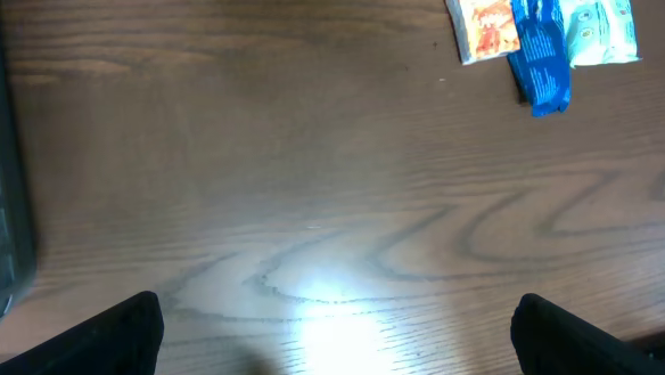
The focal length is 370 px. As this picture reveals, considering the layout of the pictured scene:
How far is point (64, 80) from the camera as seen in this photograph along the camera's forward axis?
0.322 m

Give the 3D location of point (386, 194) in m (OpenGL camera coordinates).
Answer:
(0.054, -0.007, -0.371)

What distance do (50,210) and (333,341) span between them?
11.29 inches

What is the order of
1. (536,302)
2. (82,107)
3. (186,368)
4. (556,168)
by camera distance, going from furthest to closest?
(556,168)
(186,368)
(82,107)
(536,302)

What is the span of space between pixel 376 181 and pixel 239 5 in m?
0.211

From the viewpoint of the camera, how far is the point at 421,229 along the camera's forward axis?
37.9 centimetres

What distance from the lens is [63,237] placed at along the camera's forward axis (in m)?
0.328

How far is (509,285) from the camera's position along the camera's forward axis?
1.303 ft

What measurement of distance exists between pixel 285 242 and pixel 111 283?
16.1 cm

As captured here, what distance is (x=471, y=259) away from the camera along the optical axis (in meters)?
0.389

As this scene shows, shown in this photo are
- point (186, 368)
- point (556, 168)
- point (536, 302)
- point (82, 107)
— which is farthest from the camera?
point (556, 168)

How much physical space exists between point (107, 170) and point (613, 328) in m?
0.560

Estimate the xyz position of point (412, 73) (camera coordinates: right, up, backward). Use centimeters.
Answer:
(8.1, 11.4, -36.9)

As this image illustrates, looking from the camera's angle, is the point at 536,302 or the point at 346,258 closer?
the point at 536,302

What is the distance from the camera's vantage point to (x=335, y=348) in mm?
371

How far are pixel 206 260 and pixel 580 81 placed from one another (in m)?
0.434

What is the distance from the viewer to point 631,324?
422 millimetres

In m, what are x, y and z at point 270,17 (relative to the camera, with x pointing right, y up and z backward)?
(-0.059, 0.160, -0.346)

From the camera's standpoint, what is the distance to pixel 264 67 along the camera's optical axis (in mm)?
347

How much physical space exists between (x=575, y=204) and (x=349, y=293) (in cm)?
26.9

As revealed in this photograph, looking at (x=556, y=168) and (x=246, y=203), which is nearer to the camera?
(x=246, y=203)

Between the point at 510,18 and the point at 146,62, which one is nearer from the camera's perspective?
the point at 146,62

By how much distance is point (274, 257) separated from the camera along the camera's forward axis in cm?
35.7
